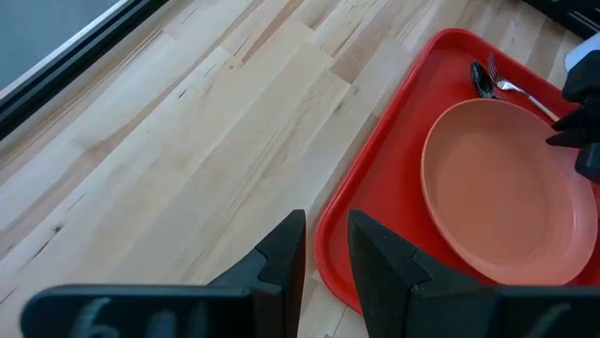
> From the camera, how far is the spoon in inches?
I'd estimate 18.0 inches.
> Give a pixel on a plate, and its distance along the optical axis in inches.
column 506, row 198, 16.4 inches
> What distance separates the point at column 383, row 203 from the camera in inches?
Looks like 15.2 inches.
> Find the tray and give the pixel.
column 375, row 169
